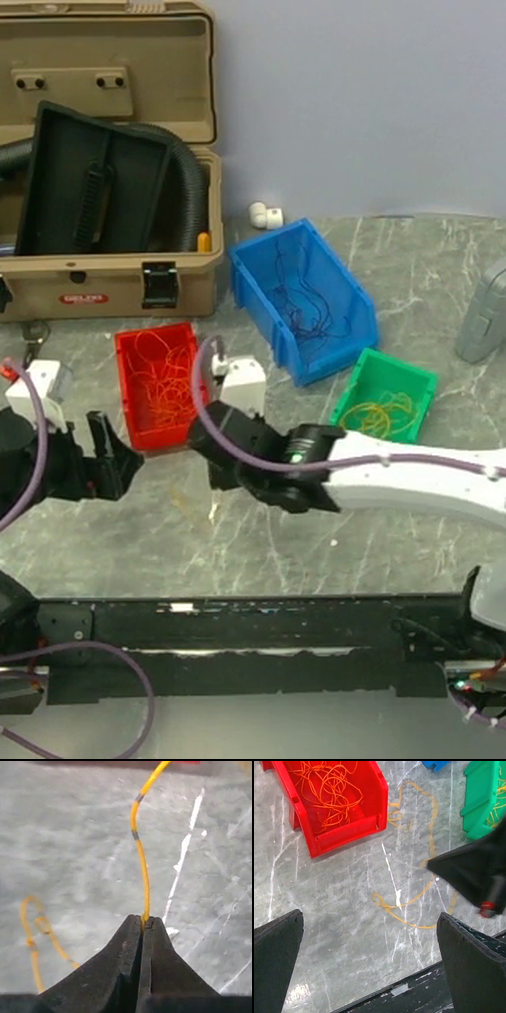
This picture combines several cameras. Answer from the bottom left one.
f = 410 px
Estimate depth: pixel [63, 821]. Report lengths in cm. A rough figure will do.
26
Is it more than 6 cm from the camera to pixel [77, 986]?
yes
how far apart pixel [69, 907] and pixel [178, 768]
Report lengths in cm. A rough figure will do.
11
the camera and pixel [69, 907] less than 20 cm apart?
no
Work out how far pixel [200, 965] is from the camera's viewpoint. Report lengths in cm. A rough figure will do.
24
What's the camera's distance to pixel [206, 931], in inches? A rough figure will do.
9
